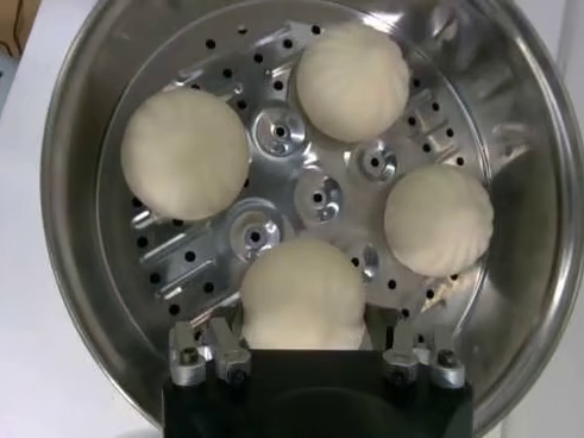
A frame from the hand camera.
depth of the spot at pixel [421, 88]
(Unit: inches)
11.4
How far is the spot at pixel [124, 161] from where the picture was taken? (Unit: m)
0.221
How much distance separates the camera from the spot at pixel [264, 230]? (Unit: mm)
256
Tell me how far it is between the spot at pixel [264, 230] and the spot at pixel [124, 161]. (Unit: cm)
9.4
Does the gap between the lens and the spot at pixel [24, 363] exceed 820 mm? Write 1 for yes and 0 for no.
0
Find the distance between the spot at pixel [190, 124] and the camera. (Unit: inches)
8.5
